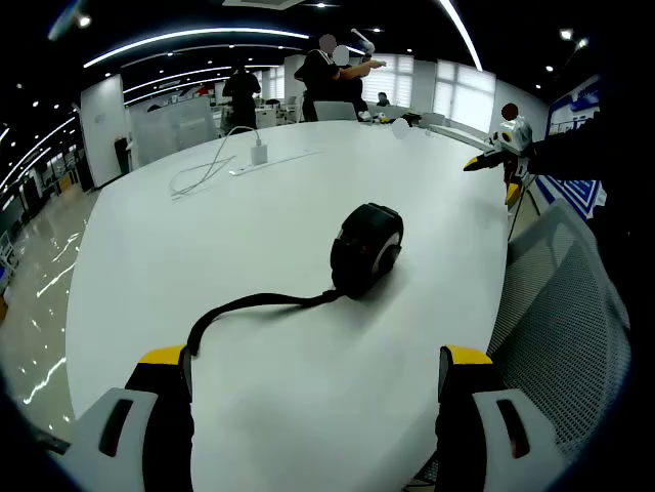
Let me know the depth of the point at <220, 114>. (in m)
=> about 2.587 m
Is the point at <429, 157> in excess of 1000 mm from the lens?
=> no
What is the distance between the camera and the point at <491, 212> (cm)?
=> about 42.0 cm
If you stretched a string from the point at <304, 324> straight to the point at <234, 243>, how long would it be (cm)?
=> about 16.3 cm
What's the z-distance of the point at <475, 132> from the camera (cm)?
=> about 356.5 cm
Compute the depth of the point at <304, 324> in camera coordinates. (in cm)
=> about 20.0 cm
